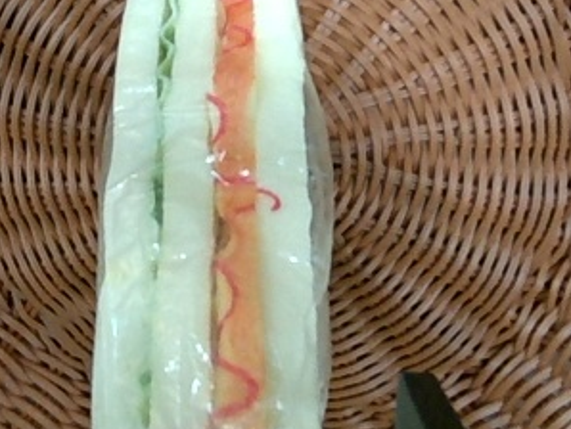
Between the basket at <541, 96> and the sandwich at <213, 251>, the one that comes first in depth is the sandwich.
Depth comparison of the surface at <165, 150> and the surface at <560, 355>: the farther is the surface at <560, 355>.
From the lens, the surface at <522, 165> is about 0.25 m away.
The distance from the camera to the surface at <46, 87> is 0.24 m.
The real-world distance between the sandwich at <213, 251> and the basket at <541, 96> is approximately 0.13 m.
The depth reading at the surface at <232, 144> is 0.18 m.
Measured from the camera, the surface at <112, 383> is 0.16 m away.
